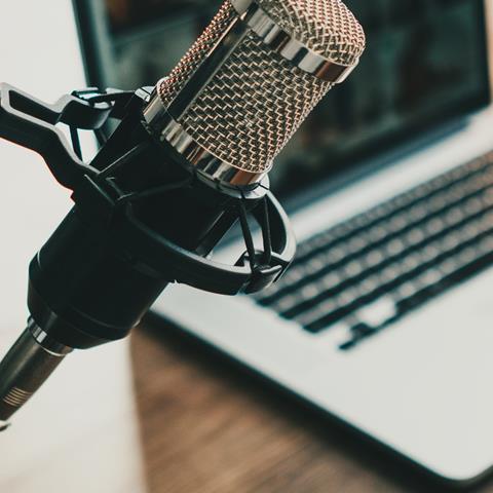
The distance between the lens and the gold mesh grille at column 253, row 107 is 0.448 m.
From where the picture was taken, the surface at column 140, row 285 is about 0.494 m away.
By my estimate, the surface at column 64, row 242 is 0.490 m from the camera.
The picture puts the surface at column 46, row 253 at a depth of 0.494 m.
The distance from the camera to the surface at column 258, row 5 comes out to 0.435 m.
